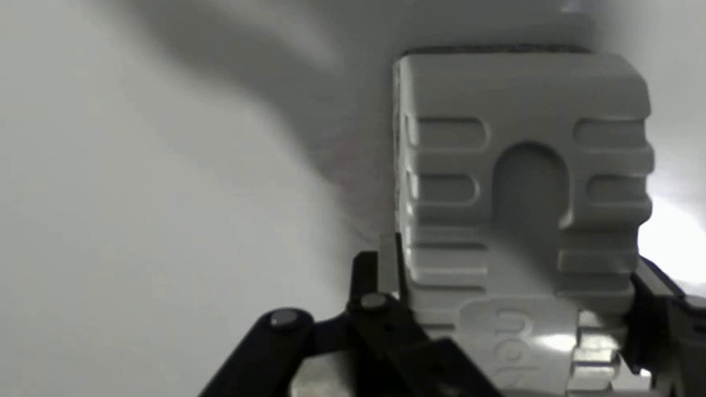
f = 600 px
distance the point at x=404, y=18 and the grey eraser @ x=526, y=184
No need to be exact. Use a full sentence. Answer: Going straight from the point at x=404, y=18 to the grey eraser @ x=526, y=184 covers 6 cm.
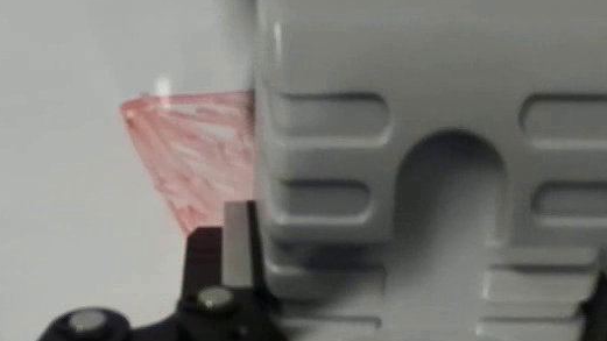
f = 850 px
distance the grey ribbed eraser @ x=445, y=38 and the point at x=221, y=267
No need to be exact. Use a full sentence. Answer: Going straight from the grey ribbed eraser @ x=445, y=38 to the point at x=221, y=267 covers 5 cm.
